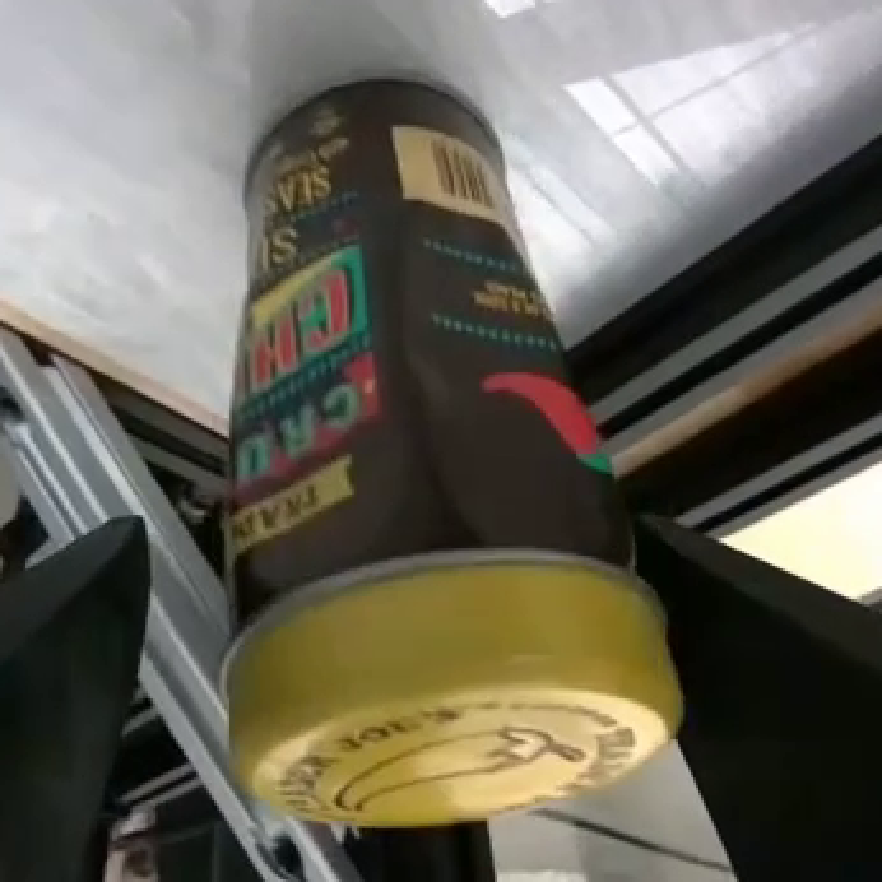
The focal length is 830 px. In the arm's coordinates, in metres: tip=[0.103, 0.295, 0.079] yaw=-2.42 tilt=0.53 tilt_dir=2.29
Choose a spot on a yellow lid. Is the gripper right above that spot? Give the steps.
Yellow lid: pixel (455, 666)
Going straight down, the gripper lands at: (406, 563)
Error right in the image ~ 0.001 m
Error up in the image ~ 0.025 m, ignoring height (the point only appears below the landing spot because of the viewpoint)
Image right, in the arm's axes = (cos(yaw), sin(yaw)) = (cos(-2.42), sin(-2.42)) = (-0.751, -0.661)
Image up, in the arm's axes = (-sin(yaw), cos(yaw)) = (0.661, -0.751)
Move = error right * image right + error up * image up = 0.001 * (-0.751, -0.661) + 0.025 * (0.661, -0.751) = (0.016, -0.019) m
Goal = tip + move = (0.103, 0.295) + (0.016, -0.019) = (0.119, 0.276) m
Distance to move = sqrt(0.016**2 + (-0.019)**2) = 0.025 m
Lined up (within 0.02 m)? 0.025 >= 0.02, so no
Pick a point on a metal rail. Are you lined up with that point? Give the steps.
Metal rail: pixel (65, 449)
Going straight down, the gripper lands at: (406, 563)
Error right in the image ~ -0.071 m
Error up in the image ~ -0.055 m, ignoring height (the point only appears above the landing spot because of the viewpoint)
Image right, in the arm's axes = (cos(yaw), sin(yaw)) = (cos(-2.42), sin(-2.42)) = (-0.751, -0.661)
Image up, in the arm's axes = (-sin(yaw), cos(yaw)) = (0.661, -0.751)
Move = error right * image right + error up * image up = -0.071 * (-0.751, -0.661) + (-0.055) * (0.661, -0.751) = (0.017, 0.088) m
Goal = tip + move = (0.103, 0.295) + (0.017, 0.088) = (0.120, 0.383) m
Distance to move = sqrt(0.017**2 + 0.088**2) = 0.090 m
Lined up (within 0.02 m)? 0.090 >= 0.02, so no
